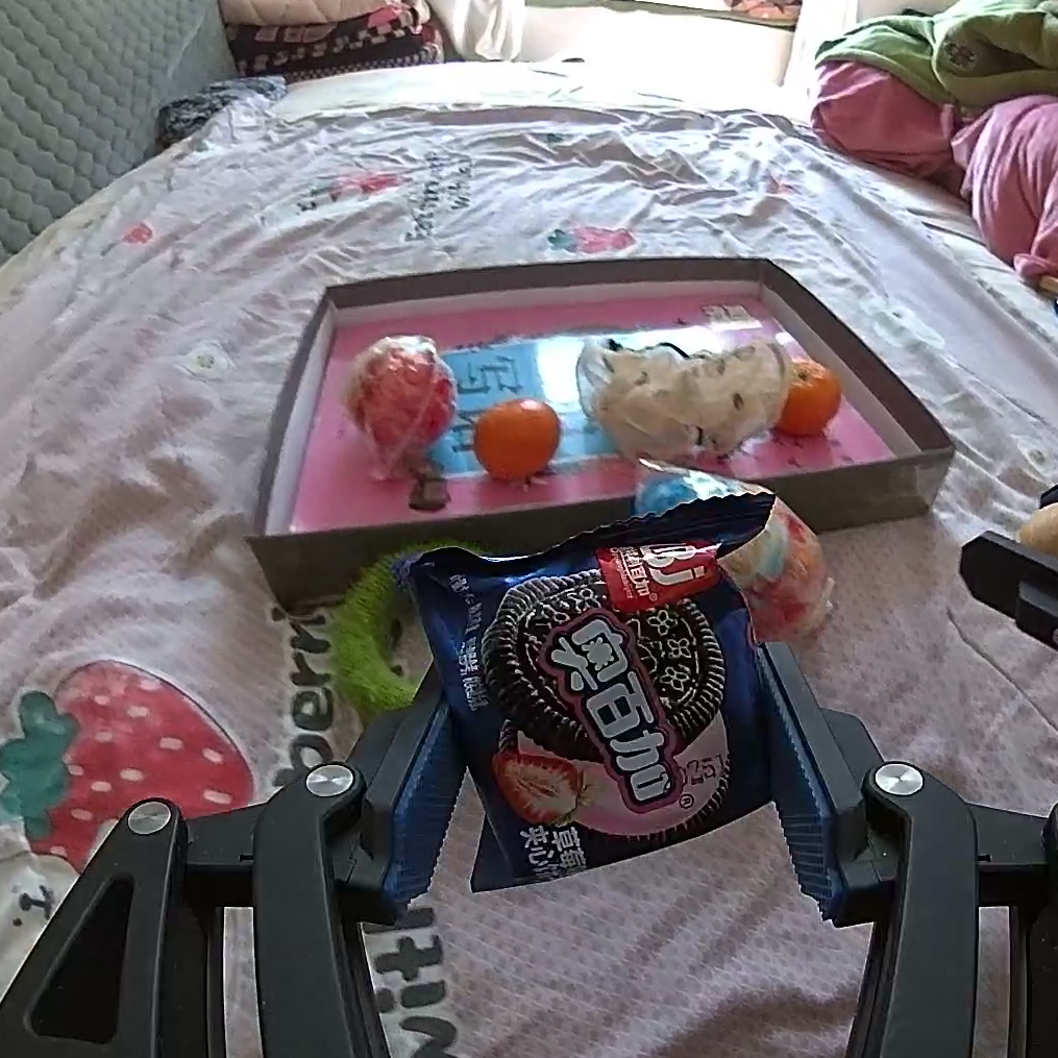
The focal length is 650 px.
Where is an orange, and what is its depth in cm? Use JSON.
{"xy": [518, 435], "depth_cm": 26.7}
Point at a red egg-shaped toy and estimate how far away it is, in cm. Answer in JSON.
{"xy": [402, 392], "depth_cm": 25.8}
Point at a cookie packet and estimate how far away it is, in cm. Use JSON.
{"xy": [599, 665], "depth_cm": 10.0}
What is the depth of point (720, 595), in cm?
10.5
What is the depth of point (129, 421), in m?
0.282
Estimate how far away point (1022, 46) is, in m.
0.599
